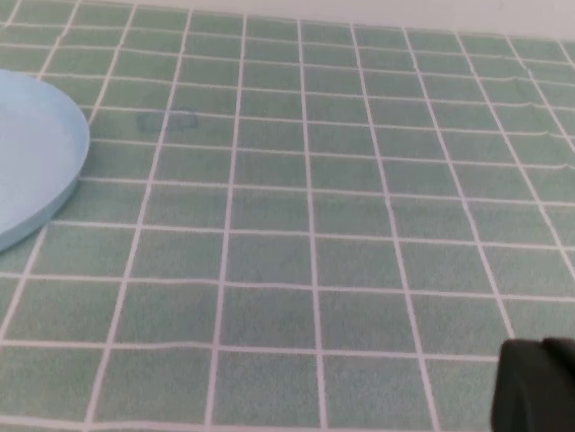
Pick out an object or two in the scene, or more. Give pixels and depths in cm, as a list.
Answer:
- blue plate (17, 165): 36.5 cm

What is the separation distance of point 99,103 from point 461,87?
0.914ft

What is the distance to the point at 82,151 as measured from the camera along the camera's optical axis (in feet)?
1.200

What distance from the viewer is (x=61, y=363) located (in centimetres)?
27.0

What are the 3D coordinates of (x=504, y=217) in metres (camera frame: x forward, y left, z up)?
(0.374, -0.132, -0.001)

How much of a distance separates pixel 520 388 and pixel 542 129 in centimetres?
40.1

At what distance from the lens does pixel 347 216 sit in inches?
14.26

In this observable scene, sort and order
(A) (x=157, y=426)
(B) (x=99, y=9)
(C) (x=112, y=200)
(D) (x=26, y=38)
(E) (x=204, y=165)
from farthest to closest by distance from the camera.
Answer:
(B) (x=99, y=9)
(D) (x=26, y=38)
(E) (x=204, y=165)
(C) (x=112, y=200)
(A) (x=157, y=426)

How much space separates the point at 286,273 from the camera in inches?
12.70

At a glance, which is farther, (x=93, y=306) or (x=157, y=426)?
(x=93, y=306)

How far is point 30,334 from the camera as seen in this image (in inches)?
11.03

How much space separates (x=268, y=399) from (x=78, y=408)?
78mm

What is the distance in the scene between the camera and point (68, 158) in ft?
1.209

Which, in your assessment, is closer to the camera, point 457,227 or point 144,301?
point 144,301

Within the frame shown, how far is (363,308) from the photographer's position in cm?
30.9

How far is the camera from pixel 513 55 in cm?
54.4

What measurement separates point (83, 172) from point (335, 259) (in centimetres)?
16.1

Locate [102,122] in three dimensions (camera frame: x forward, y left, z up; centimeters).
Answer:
(41.3, 12.4, 6.3)
